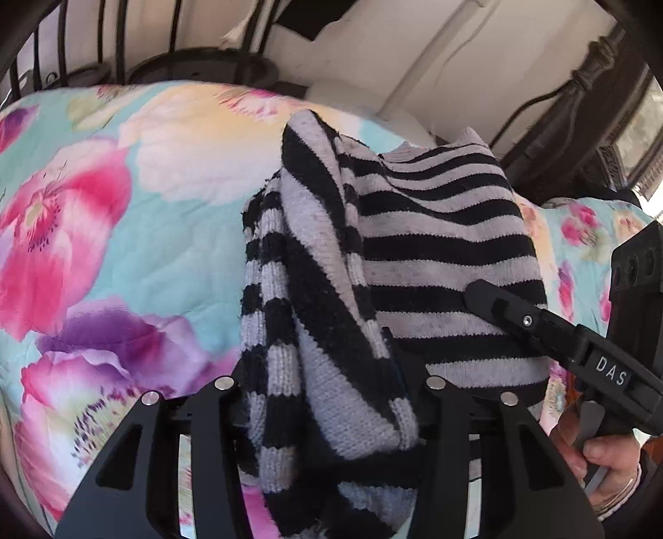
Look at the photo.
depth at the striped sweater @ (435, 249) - 134 mm
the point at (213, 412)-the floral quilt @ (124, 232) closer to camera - the point at (213, 412)
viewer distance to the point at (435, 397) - 71 mm
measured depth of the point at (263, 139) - 215 mm
